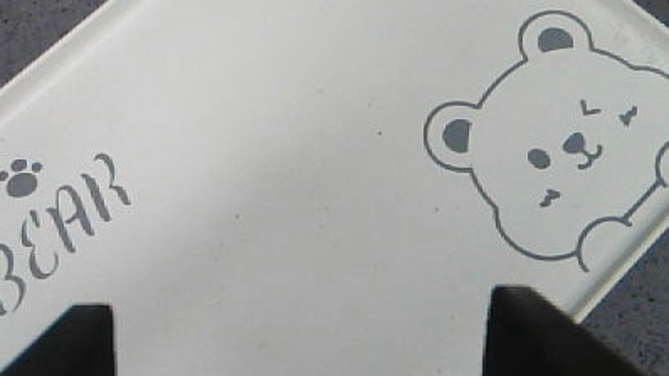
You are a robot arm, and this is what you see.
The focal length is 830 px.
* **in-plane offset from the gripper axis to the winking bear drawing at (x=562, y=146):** 129 mm right, 74 mm down
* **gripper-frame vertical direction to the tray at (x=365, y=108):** down
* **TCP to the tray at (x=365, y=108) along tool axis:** 277 mm
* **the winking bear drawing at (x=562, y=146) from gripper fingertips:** 297 mm
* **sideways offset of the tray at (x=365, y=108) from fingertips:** 39 mm right
